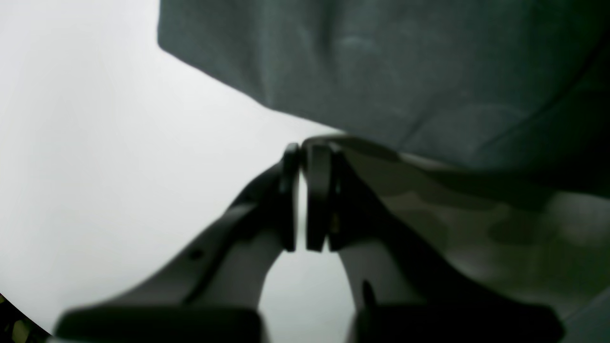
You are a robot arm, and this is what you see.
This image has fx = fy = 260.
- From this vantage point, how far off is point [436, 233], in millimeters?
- About 138 millimeters.
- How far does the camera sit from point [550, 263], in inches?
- About 5.3 inches.
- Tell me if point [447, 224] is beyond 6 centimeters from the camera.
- Yes.
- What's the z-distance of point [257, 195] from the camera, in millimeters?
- About 84 millimeters.
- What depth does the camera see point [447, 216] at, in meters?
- About 0.132 meters.
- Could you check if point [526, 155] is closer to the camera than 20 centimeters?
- Yes.
